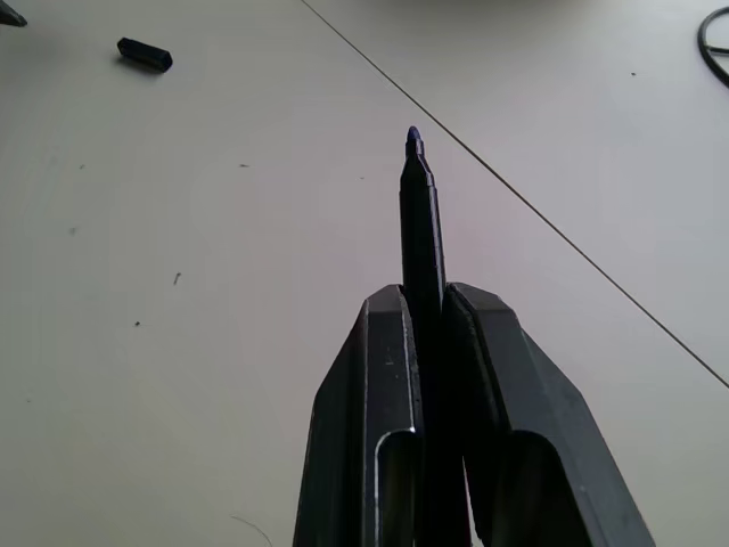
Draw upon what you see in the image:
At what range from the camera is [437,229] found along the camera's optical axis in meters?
0.09

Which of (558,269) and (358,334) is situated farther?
(558,269)

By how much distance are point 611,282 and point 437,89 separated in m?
0.16

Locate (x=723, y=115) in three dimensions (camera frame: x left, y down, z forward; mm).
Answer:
(-255, -110, 310)

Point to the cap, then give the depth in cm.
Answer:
(144, 55), 28.2 cm

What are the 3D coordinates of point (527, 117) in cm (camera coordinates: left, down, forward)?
(-11.1, -10.2, 29.4)

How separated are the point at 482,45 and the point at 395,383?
1.099 feet

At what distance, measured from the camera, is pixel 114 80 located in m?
0.28

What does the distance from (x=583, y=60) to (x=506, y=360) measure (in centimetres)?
34.5

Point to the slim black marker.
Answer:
[422,222]

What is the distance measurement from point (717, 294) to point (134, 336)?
0.969 feet

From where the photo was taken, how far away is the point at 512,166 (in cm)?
27.1

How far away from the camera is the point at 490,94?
303 mm

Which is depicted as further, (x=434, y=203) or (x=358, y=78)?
(x=358, y=78)

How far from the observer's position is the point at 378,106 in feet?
0.95

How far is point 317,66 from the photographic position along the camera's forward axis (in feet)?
1.00

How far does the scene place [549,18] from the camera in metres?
0.35

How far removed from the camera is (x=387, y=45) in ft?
1.05
